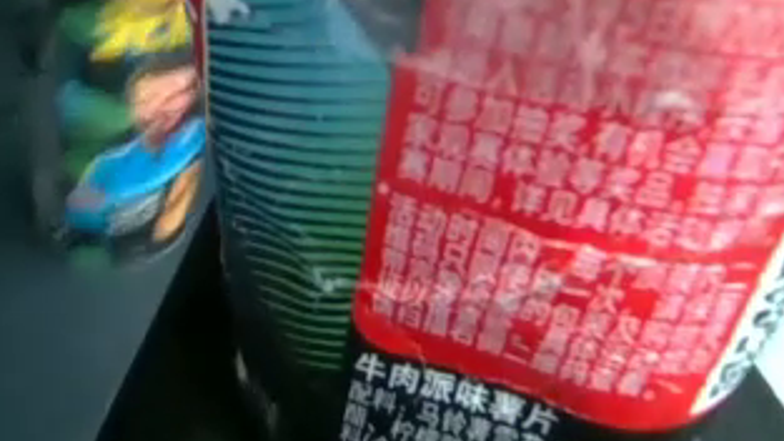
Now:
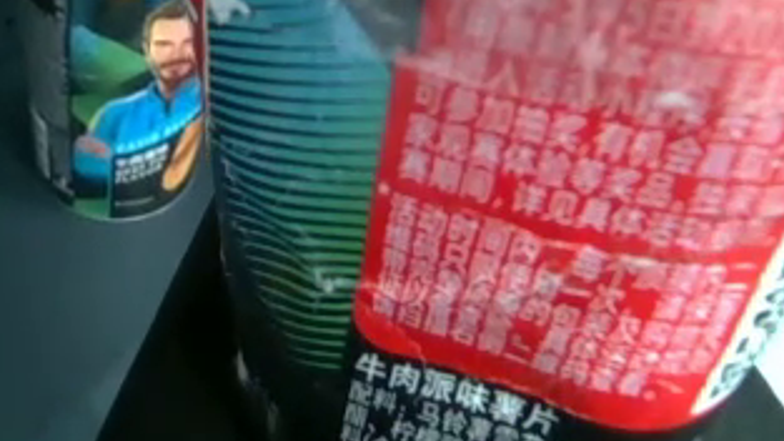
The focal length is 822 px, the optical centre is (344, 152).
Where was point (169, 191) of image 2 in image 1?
[162, 239]
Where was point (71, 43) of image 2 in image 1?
[60, 101]
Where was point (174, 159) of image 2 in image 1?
[167, 205]
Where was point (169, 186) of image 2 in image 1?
[162, 234]
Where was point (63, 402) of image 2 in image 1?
out of view
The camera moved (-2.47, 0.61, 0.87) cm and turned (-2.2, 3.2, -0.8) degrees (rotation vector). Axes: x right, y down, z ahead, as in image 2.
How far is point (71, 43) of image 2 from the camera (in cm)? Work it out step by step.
Match in image 1: (60, 101)
Lens distortion: small
Corrected for the turn = (60, 101) rotated by (2.2, -3.2, 0.8) degrees = (7, 63)
Parallax in x = 7 - 71 = -64 px
Pixels from centre = 7 - 344 = -337 px
Depth = (focal length · move right - pixels from centre · move ahead) / parallax = (822 · (-2.47) - (-337) · 0.87) / (-64) = (-2030.34 - (-293.19)) / (-64) = -1737.15 / (-64) = 27.1 cm
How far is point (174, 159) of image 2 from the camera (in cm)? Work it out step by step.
Match in image 1: (167, 205)
Lens distortion: small
Corrected for the turn = (167, 205) rotated by (2.2, -3.2, 0.8) degrees = (118, 171)
Parallax in x = 118 - 174 = -56 px
Pixels from centre = 118 - 344 = -226 px
Depth = (focal length · move right - pixels from centre · move ahead) / parallax = (822 · (-2.47) - (-226) · 0.87) / (-56) = (-2030.34 - (-196.62)) / (-56) = -1833.72 / (-56) = 32.7 cm
